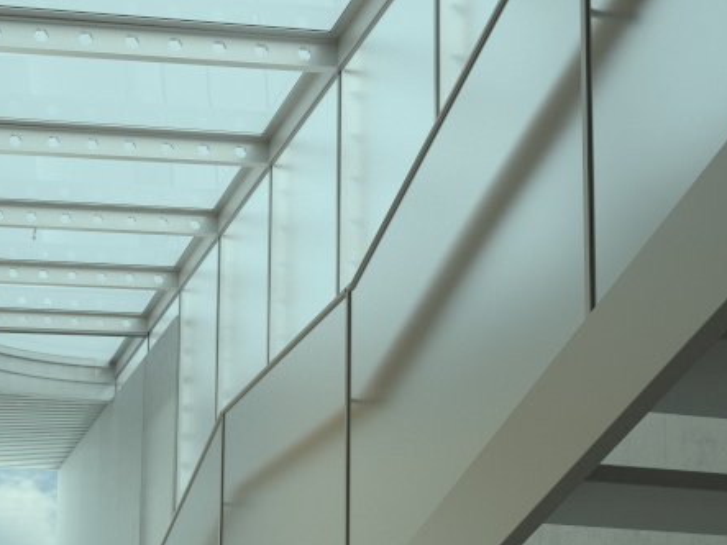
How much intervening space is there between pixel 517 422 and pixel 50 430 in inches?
516

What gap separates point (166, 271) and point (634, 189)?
1225cm

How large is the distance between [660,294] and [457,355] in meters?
0.92

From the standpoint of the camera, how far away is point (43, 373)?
15.6 metres

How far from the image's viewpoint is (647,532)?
17.8 ft

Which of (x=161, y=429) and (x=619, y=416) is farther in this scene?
(x=161, y=429)

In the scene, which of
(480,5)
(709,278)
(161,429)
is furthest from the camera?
(161,429)

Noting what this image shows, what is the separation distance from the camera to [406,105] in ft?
28.7

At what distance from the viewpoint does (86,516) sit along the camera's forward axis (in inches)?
601

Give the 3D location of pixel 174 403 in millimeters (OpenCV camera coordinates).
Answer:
(-1925, 1317, 14272)

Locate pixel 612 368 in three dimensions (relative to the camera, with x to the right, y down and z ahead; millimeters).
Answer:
(454, 183, 2652)

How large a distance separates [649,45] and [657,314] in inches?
20.5

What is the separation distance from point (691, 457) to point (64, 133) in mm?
7096

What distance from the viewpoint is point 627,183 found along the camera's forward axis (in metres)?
2.75

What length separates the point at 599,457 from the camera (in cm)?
272

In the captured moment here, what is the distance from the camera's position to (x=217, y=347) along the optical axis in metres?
12.8

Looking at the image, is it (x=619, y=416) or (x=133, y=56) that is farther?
(x=133, y=56)

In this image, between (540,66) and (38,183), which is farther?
(38,183)

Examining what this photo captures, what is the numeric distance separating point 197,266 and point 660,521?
1087cm

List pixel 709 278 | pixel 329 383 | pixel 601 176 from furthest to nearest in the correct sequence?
pixel 329 383, pixel 601 176, pixel 709 278

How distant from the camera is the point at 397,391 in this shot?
12.3 feet

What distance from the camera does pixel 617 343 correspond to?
2.65 m

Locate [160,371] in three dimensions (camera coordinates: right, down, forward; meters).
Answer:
(-2.20, 1.06, 15.16)
